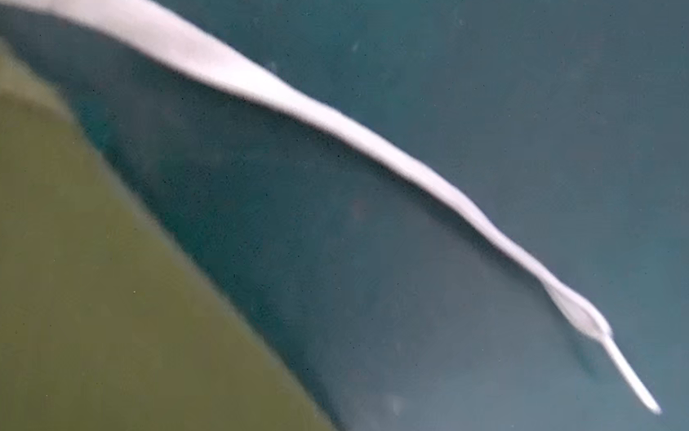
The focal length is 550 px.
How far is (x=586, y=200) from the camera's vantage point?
16.3 centimetres

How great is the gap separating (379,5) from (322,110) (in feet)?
0.100

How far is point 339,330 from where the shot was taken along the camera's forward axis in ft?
0.466

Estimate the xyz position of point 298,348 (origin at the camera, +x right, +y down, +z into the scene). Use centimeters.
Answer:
(-1.2, 3.1, 13.8)

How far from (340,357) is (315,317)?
12 millimetres

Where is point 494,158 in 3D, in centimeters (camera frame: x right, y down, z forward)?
(3.8, -1.4, 15.5)

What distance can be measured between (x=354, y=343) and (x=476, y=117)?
0.064 metres

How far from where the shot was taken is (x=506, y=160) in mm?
156

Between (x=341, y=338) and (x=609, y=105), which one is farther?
(x=609, y=105)

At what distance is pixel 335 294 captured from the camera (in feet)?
0.465

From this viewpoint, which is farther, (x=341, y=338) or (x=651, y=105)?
(x=651, y=105)

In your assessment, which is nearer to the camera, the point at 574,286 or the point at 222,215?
the point at 222,215

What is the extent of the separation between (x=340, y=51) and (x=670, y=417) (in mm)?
131

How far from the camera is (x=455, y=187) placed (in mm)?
151

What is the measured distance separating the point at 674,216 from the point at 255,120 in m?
0.119

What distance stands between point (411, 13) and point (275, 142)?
0.048m

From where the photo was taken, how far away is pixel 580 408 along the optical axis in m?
0.164

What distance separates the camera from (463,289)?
153 millimetres

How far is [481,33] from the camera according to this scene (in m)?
0.153

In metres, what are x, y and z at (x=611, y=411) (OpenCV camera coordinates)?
(0.070, 0.049, 0.166)

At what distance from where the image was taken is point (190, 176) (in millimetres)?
129
